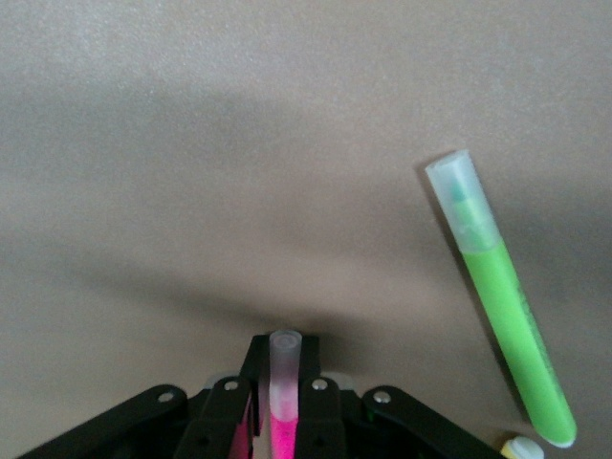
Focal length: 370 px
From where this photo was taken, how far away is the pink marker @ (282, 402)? Close to 152 mm.
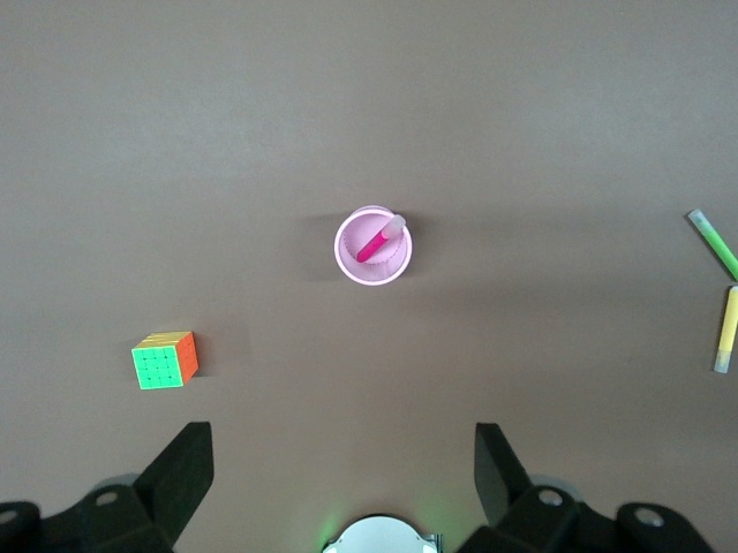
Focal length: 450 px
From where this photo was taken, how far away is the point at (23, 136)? Close to 577 mm.
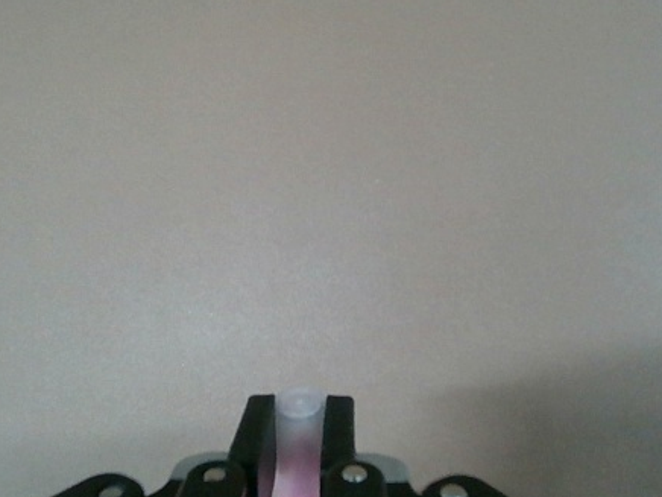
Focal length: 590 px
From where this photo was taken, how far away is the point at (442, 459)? Close to 292 mm.
